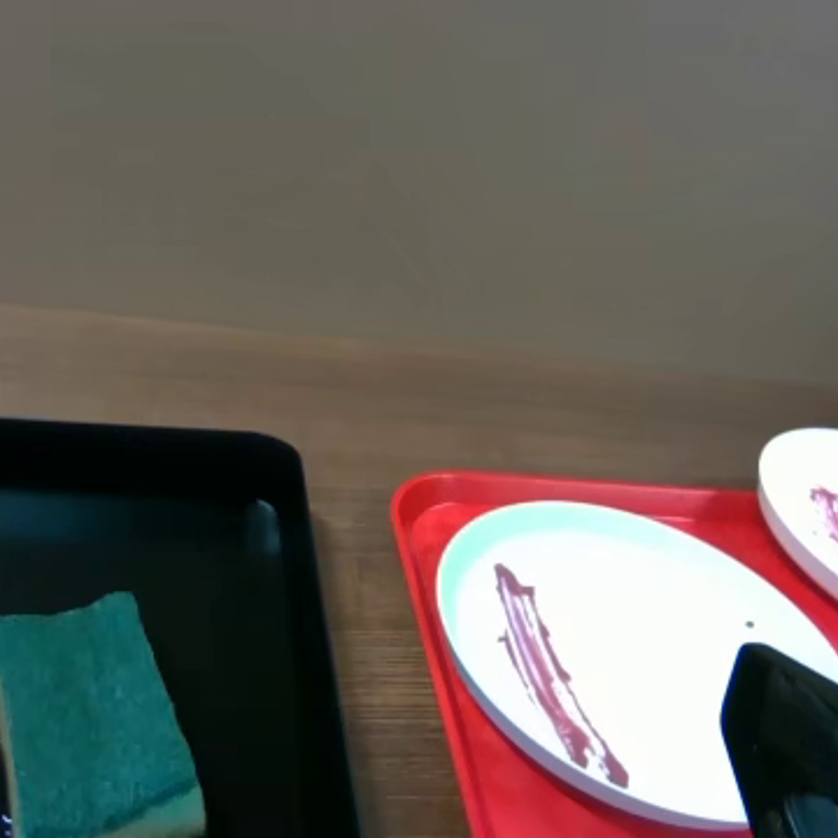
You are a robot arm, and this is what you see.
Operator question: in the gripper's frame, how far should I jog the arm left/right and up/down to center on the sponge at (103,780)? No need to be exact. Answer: 73 mm left and 123 mm down
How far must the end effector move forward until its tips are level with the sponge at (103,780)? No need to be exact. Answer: 83 mm
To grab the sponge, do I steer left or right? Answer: Left
